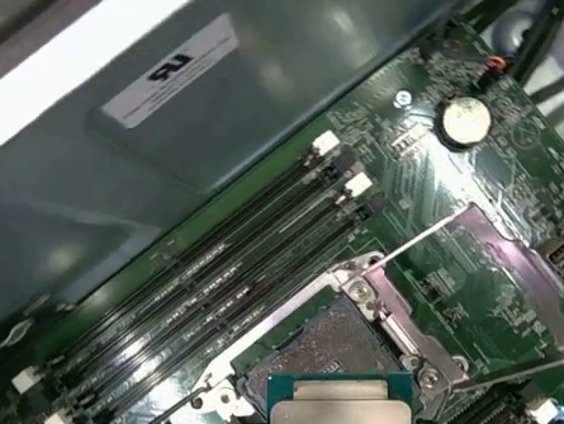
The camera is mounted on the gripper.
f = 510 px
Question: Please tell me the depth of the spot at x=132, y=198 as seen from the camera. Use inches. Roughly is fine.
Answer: 6 inches.

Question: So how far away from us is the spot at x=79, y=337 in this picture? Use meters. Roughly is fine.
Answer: 0.21 meters.

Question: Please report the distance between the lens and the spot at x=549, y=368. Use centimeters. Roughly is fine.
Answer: 20 centimeters.

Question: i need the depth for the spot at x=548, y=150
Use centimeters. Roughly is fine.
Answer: 21 centimeters.

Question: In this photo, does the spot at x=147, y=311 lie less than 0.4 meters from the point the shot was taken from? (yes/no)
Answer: Yes.

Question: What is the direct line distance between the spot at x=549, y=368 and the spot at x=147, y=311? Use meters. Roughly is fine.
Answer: 0.17 meters.

